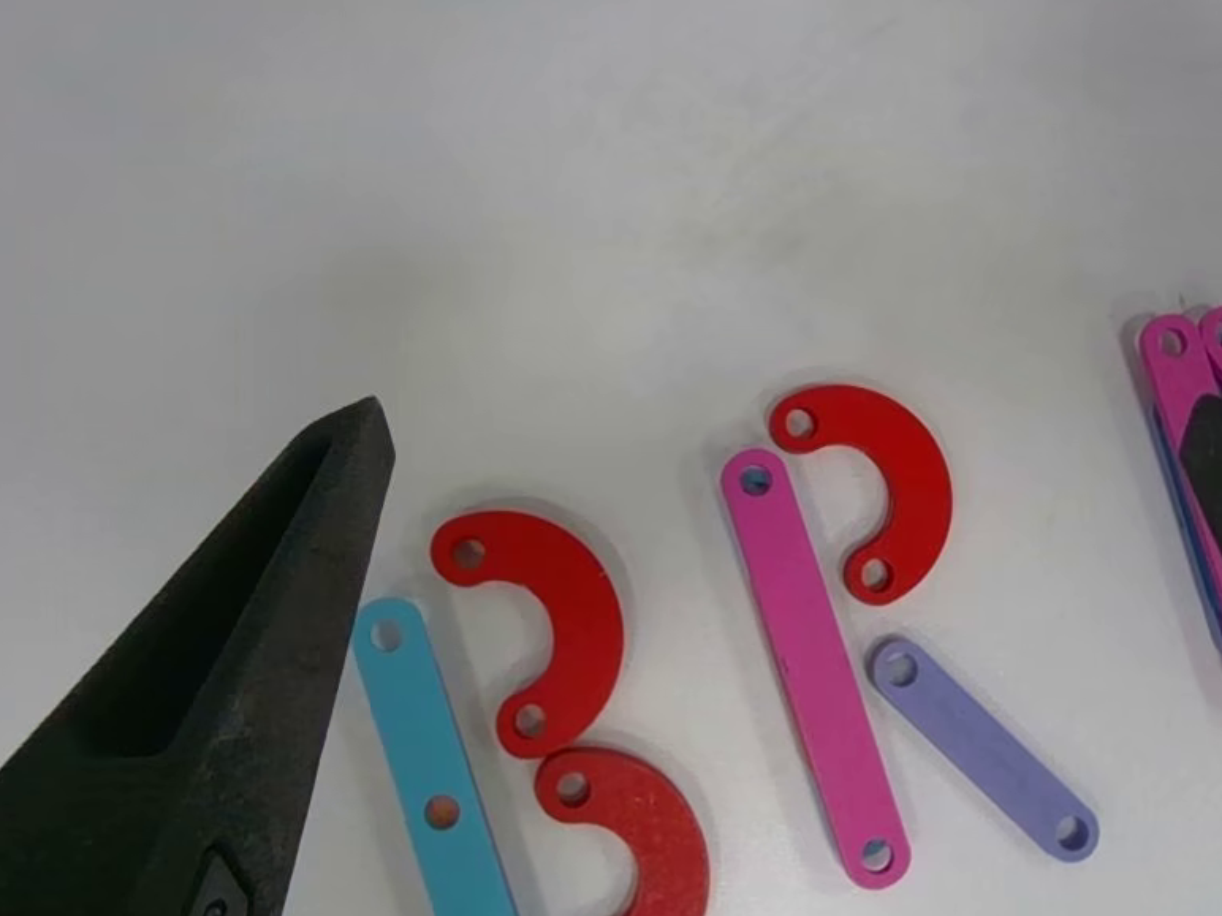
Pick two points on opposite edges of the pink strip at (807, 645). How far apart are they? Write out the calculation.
Actual size ≈ 13.2 cm
Edges: (743, 451), (886, 885)
Apparent size = √((886 - 743)² + (885 - 451)²) = 457 px
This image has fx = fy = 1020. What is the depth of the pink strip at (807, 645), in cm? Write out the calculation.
Depth = focal length × actual size / apparent size = 1020 × 13.2 / 457 = 29.5 cm
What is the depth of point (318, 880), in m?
0.28
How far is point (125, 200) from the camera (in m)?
0.30
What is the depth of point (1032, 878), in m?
0.30
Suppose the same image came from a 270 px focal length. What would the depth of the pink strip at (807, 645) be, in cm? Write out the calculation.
Depth = focal length × actual size / apparent size = 270 × 13.2 / 457 = 7.8 cm
